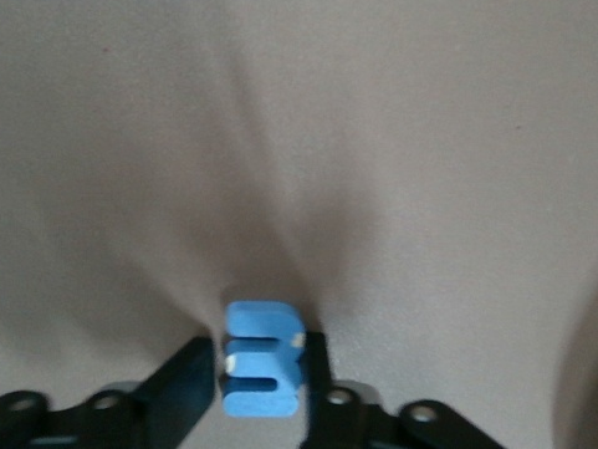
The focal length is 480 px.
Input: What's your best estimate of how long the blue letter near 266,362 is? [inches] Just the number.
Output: 1.4
